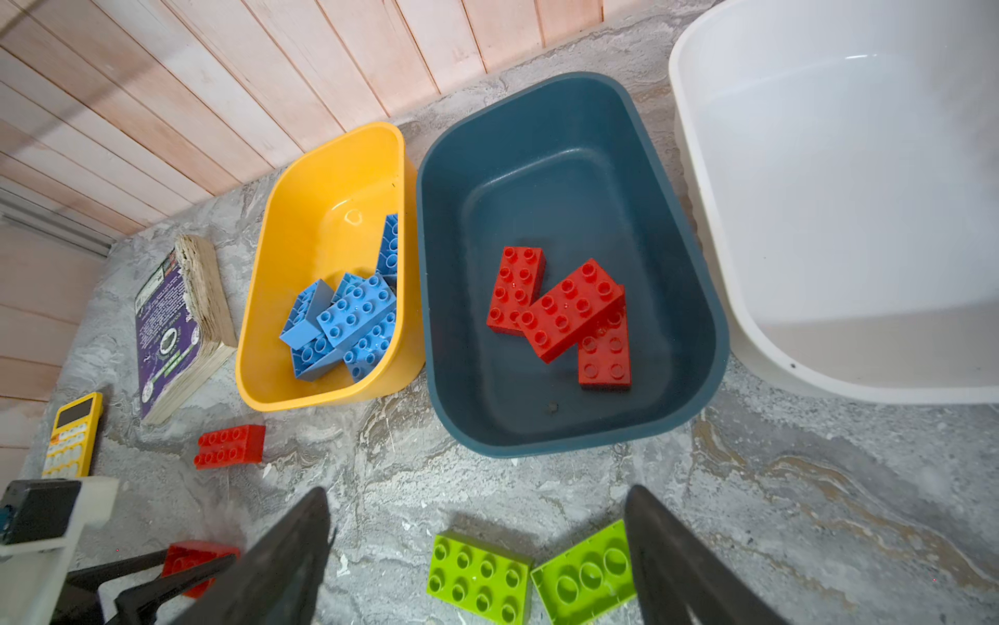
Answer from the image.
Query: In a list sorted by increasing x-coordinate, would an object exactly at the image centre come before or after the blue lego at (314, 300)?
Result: After.
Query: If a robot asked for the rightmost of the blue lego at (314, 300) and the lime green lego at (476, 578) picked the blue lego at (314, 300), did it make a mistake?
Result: Yes.
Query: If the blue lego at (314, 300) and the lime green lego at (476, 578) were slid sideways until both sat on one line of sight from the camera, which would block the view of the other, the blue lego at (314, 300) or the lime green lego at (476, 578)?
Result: The lime green lego.
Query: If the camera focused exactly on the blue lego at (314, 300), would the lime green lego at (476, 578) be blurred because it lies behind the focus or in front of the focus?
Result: In front of the focus.
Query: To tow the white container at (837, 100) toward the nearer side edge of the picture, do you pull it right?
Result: Yes.
